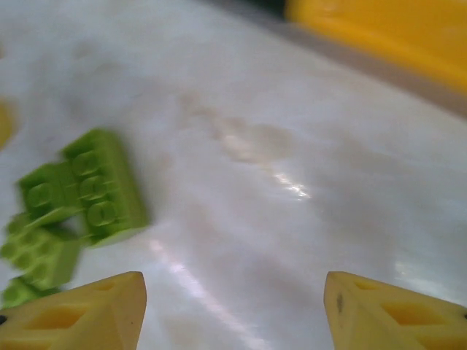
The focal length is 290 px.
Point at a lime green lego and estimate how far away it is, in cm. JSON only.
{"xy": [114, 211], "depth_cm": 16.1}
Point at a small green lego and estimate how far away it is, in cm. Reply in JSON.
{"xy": [49, 193], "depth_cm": 17.6}
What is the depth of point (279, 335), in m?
0.146
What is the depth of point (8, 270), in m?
0.214
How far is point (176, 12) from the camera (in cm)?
17.9
